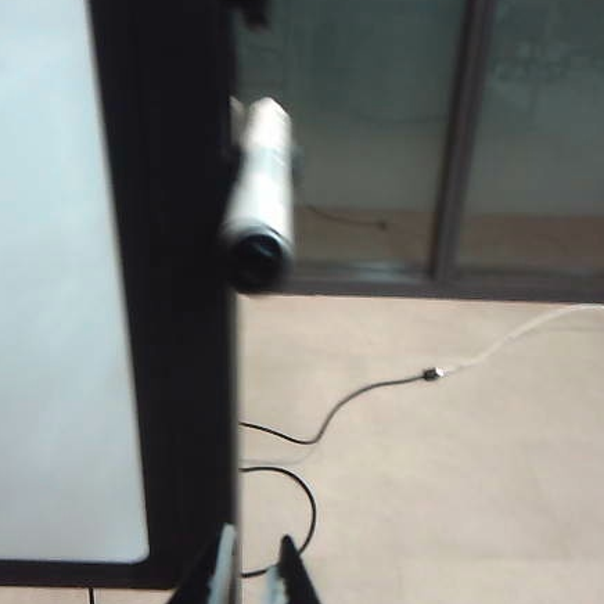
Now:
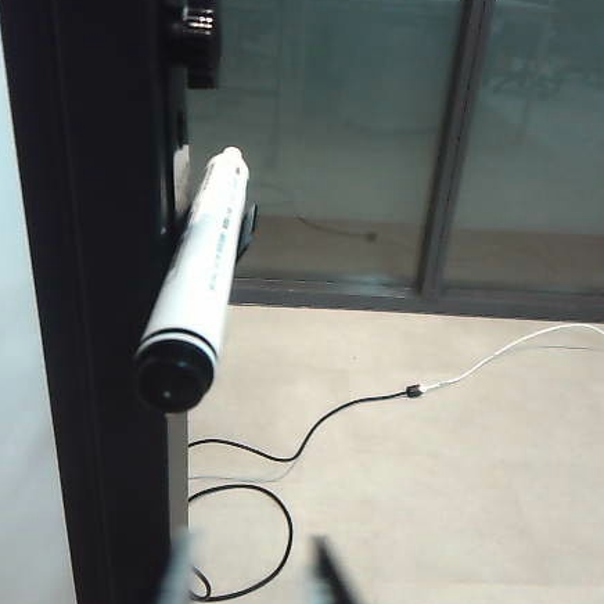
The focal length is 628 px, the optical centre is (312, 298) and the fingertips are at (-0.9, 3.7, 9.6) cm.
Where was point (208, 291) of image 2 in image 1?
[282, 203]
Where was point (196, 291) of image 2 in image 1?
[272, 202]
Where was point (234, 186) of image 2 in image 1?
[281, 128]
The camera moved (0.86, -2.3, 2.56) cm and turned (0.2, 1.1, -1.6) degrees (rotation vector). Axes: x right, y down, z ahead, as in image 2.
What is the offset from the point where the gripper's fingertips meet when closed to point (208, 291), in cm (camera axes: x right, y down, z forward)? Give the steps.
Match in image 1: (282, 203)
Lens distortion: small
Corrected for the turn = (282, 203) rotated by (-0.2, -1.1, 1.6) degrees = (273, 204)
Parallax in y = 204 - 291 = -87 px
Pixels from centre = 204 - 298 = -94 px
Depth = (focal length * move down - pixels from centre * move ahead) / parallax = (628 * (-2.3) - (-94) * 2.56) / (-87) = (-1444.4 - (-240.64)) / (-87) = -1203.76 / (-87) = 13.8 cm
Right of the camera = (x - centre x) * depth / focal length = (208 - 312) * 13.8 / 628 = -2.3 cm
Down from the camera = (y - centre y) * depth / focal length = (291 - 298) * 13.8 / 628 = -0.2 cm
From the fingertips = (right, down, depth) - fingertips = (-2.3, -0.2, 13.8) - (-0.9, 3.7, 9.6) = (-1.4, -3.9, 4.2) cm
Is that point where the fingertips would close? no
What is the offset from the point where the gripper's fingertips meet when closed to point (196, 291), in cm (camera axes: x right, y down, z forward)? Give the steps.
Match in image 1: (272, 202)
Lens distortion: small
Corrected for the turn = (272, 202) rotated by (-0.2, -1.1, 1.6) degrees = (263, 203)
Parallax in y = 203 - 291 = -88 px
Pixels from centre = 203 - 298 = -95 px
Depth = (focal length * move down - pixels from centre * move ahead) / parallax = (628 * (-2.3) - (-95) * 2.56) / (-88) = (-1444.4 - (-243.2)) / (-88) = -1201.2 / (-88) = 13.7 cm
Right of the camera = (x - centre x) * depth / focal length = (196 - 312) * 13.7 / 628 = -2.5 cm
Down from the camera = (y - centre y) * depth / focal length = (291 - 298) * 13.7 / 628 = -0.2 cm
From the fingertips = (right, down, depth) - fingertips = (-2.5, -0.2, 13.7) - (-0.9, 3.7, 9.6) = (-1.6, -3.9, 4.1) cm
Is that point where the fingertips would close? no
